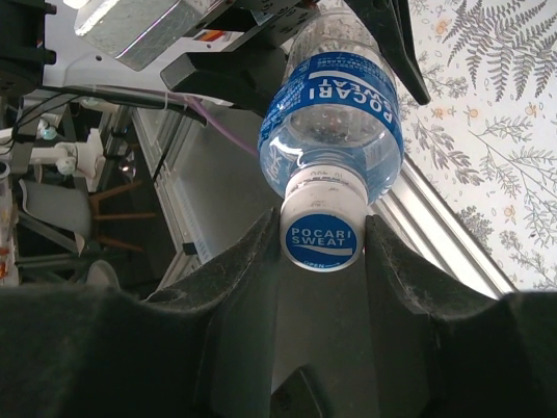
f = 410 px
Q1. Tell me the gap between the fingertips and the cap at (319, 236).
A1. I estimate 1.3 cm.

